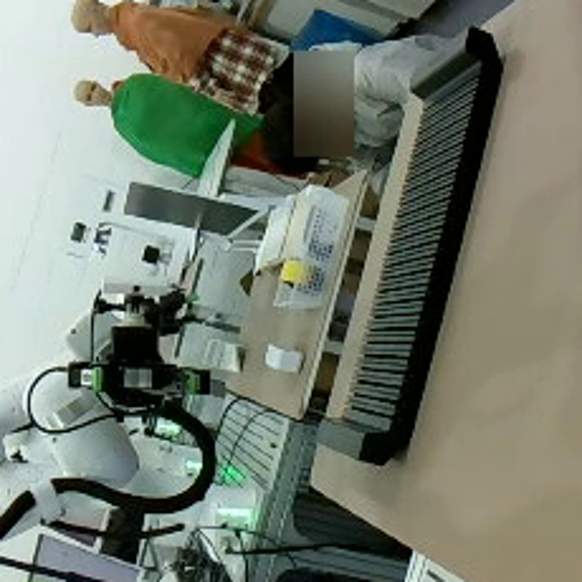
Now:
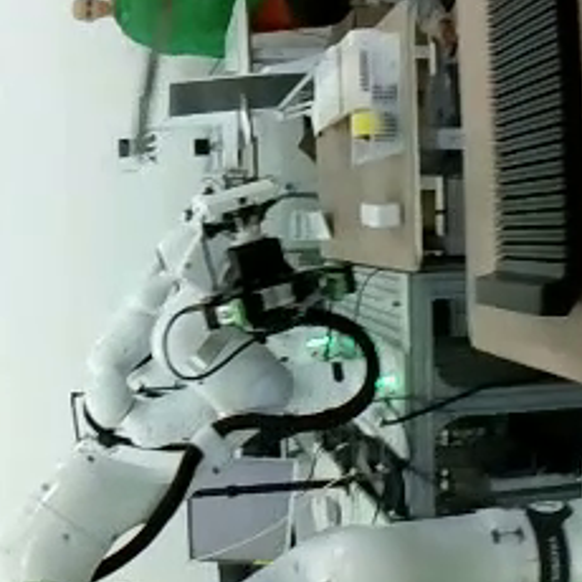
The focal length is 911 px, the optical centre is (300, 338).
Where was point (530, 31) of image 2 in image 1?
[427, 214]
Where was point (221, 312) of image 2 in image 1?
[83, 374]
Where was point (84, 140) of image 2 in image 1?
[44, 212]
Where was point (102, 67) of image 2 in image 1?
[83, 150]
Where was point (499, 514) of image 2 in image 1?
out of view
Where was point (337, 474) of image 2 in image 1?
out of view
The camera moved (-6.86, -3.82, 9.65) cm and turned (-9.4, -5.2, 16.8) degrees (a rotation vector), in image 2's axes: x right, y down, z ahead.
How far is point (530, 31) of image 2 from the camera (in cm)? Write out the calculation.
In image 1: (427, 214)
Lens distortion: too large to triangulate
Depth by eye ≈ 83.8 cm
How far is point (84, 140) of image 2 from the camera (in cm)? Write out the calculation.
In image 1: (44, 212)
Lens distortion: too large to triangulate
Depth by eye ≈ 535.2 cm
